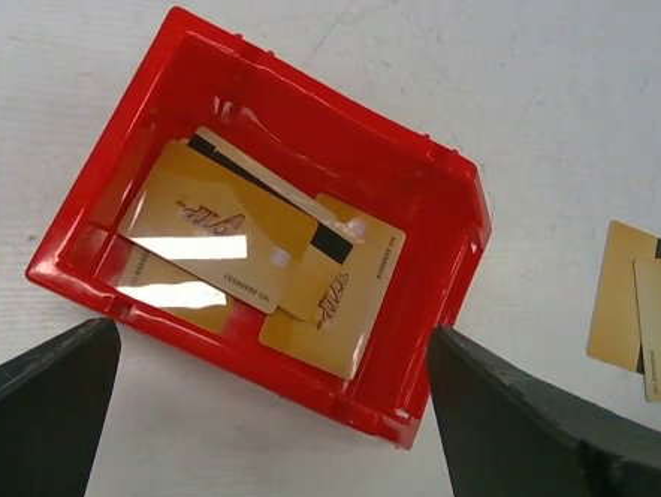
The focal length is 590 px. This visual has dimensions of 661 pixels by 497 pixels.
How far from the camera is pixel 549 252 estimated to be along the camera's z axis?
350mm

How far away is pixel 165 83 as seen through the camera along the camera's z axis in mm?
226

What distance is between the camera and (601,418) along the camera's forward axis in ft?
0.30

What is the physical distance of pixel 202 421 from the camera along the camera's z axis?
277 millimetres

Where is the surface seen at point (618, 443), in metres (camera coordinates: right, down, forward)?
(0.038, 0.026, 0.079)

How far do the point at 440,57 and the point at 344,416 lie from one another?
0.736ft

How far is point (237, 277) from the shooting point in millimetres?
284

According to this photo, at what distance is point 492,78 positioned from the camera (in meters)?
0.36

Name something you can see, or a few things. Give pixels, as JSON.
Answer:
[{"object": "red bin", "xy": [114, 211]}]

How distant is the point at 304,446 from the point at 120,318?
0.428 feet

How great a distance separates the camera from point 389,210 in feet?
1.02

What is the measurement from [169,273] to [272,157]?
7.7cm

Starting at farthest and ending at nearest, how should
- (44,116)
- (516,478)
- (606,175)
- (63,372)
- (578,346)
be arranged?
1. (606,175)
2. (578,346)
3. (44,116)
4. (63,372)
5. (516,478)

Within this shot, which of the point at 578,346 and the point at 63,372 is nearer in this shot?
the point at 63,372

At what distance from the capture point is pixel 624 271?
0.36 metres

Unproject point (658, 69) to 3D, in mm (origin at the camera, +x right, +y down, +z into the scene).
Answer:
(212, -115, 397)

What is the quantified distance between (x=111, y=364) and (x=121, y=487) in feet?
0.49

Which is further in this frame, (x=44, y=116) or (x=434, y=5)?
(x=434, y=5)
